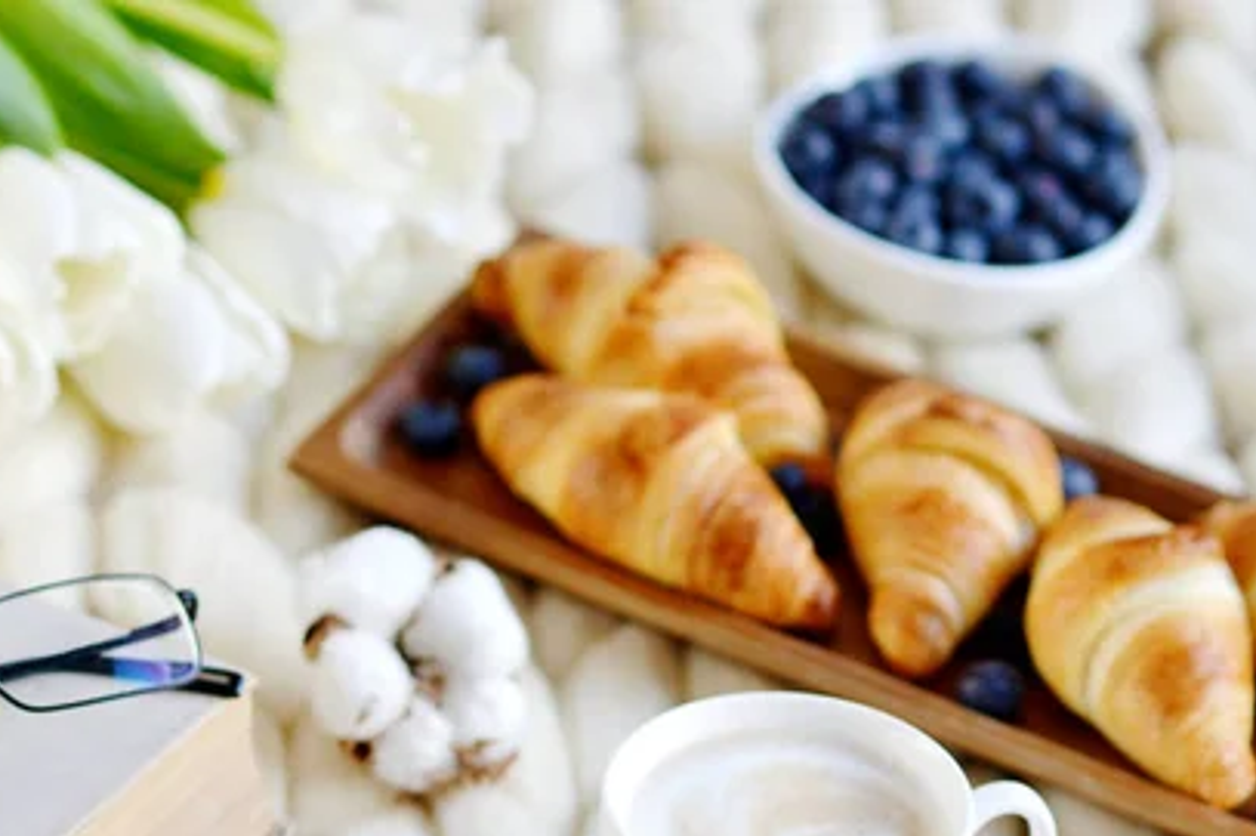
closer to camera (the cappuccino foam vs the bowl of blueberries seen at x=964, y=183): the cappuccino foam
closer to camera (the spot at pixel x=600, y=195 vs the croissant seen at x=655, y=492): the croissant seen at x=655, y=492
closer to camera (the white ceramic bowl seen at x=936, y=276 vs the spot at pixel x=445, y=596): the spot at pixel x=445, y=596
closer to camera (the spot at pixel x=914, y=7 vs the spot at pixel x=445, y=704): the spot at pixel x=445, y=704
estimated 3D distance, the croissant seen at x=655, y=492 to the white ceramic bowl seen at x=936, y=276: 15.2 cm
